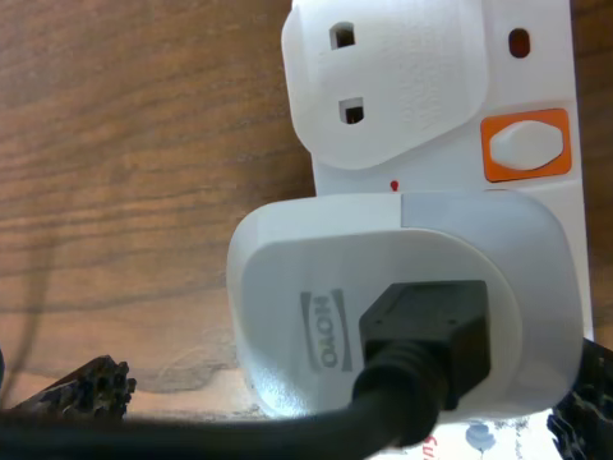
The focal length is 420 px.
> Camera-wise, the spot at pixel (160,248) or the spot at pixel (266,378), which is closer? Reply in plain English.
The spot at pixel (266,378), I think.
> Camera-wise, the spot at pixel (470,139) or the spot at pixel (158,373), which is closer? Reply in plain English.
The spot at pixel (470,139), I think.
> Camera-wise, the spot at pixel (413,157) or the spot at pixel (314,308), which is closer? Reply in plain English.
The spot at pixel (314,308), I think.
